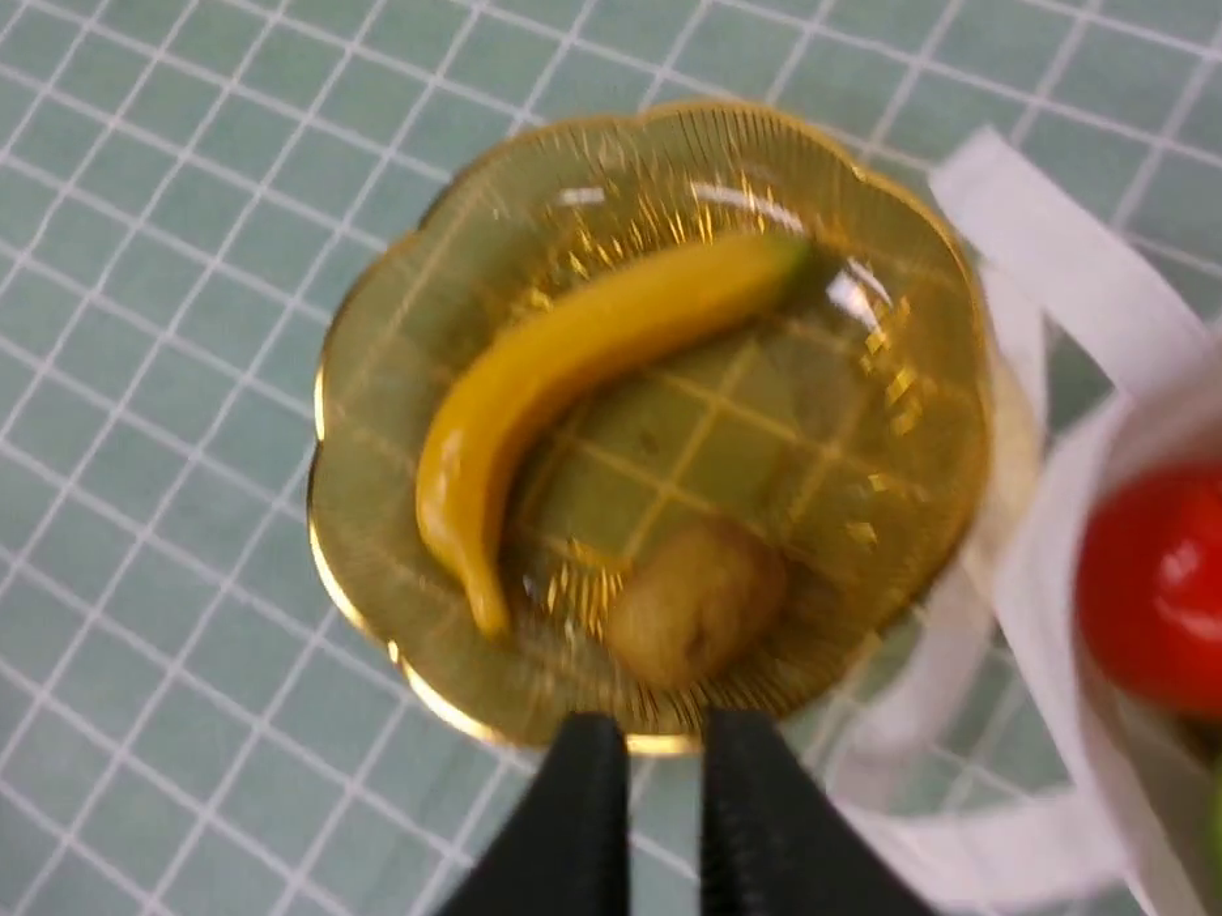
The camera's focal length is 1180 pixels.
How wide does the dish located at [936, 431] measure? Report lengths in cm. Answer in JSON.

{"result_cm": 23.0}

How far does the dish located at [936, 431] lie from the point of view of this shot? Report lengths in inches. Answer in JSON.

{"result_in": 15.2}

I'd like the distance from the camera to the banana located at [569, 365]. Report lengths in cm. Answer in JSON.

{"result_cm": 41.0}

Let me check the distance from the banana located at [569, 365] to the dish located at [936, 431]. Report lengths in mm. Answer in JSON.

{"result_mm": 125}

